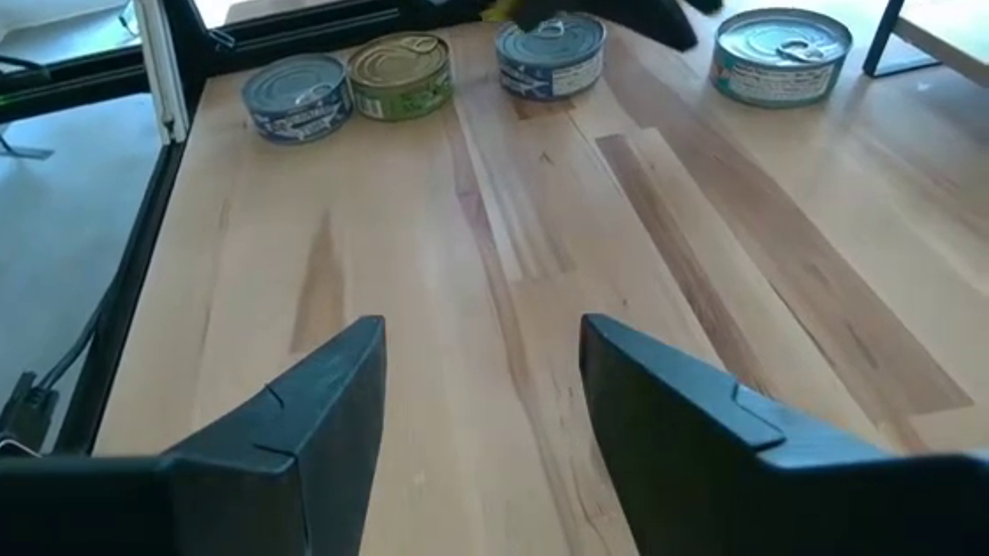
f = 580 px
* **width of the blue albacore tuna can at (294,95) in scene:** 7.7 centimeters.
